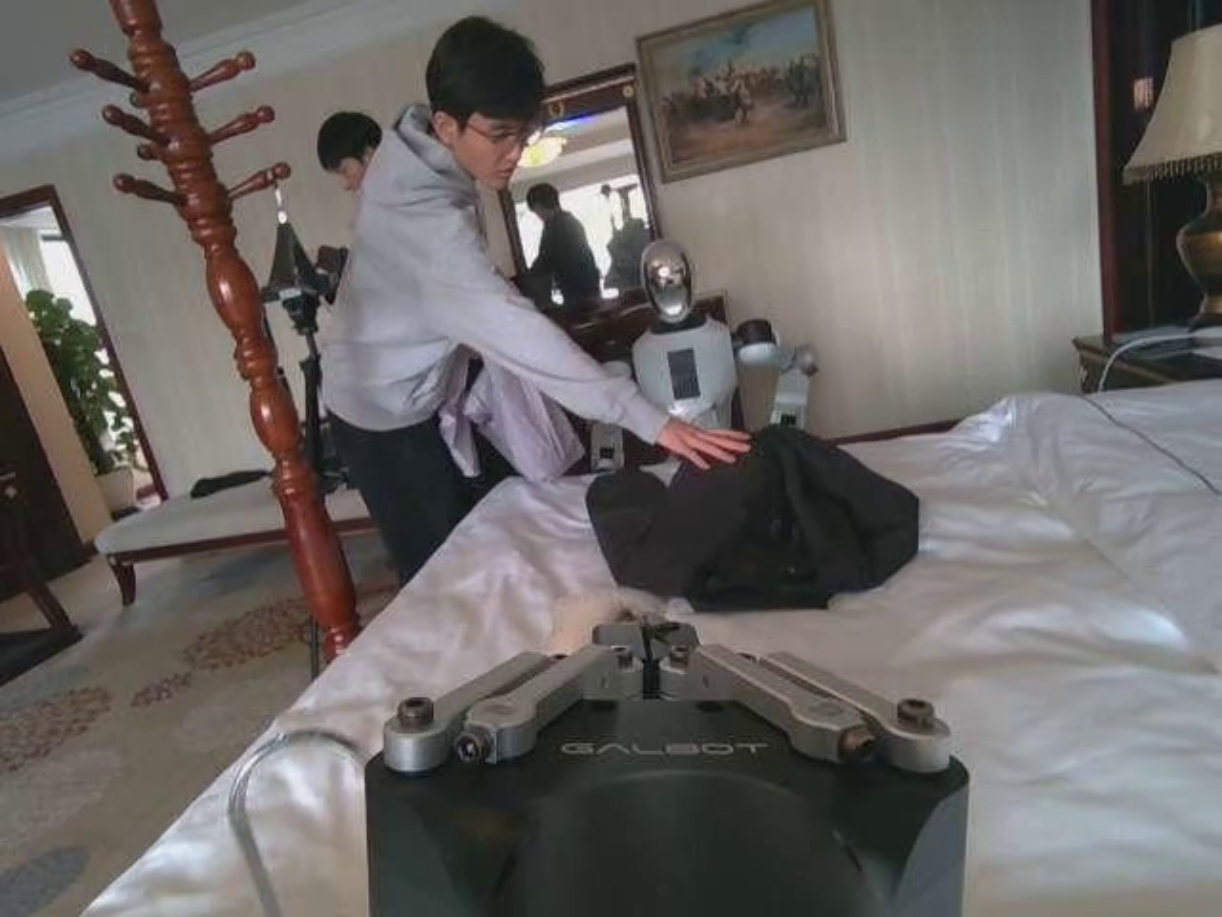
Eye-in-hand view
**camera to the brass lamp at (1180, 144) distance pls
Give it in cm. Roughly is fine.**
Approx. 184 centimetres

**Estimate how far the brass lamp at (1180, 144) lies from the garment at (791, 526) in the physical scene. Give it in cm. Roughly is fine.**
Approx. 162 centimetres

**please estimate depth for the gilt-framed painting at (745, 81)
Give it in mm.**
Approx. 3179 millimetres

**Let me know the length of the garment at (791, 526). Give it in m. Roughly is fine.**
Approx. 0.45 metres

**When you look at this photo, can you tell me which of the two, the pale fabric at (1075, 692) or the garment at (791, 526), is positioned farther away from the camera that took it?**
The garment

